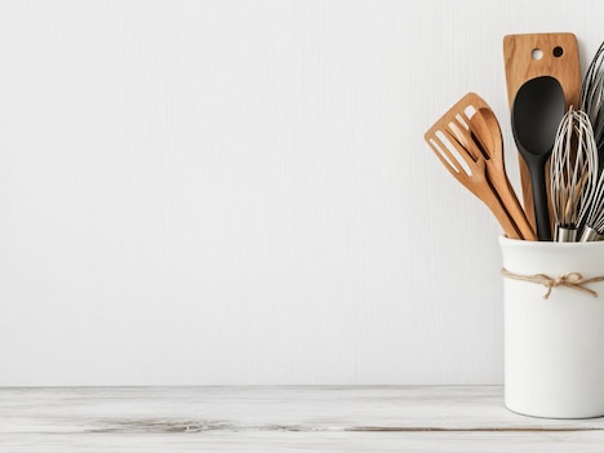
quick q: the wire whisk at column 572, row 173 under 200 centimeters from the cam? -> yes
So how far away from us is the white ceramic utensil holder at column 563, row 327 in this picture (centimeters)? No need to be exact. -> roughly 136 centimeters
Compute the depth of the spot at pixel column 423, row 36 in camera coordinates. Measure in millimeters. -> roughly 1461 millimeters
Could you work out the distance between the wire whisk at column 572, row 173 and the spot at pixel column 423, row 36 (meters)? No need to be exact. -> roughly 0.20 meters
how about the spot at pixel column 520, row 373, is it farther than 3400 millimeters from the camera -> no
